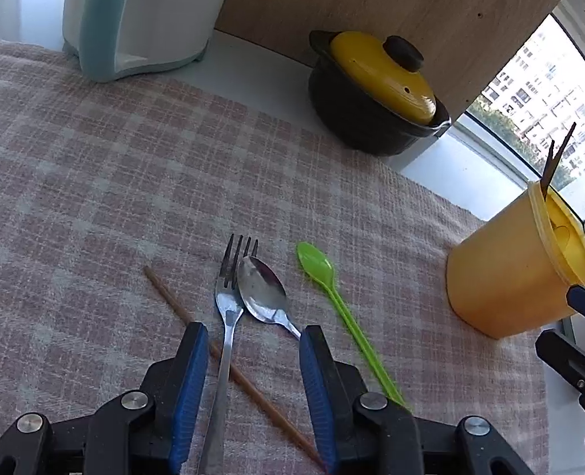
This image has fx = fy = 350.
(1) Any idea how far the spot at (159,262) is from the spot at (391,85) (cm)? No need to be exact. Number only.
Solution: 28
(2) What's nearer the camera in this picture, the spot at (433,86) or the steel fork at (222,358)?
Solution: steel fork at (222,358)
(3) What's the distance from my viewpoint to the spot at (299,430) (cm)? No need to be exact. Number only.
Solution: 22
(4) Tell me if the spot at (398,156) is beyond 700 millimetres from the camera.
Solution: No
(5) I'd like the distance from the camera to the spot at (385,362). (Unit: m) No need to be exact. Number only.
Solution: 0.28
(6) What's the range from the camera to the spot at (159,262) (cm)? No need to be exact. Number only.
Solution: 23
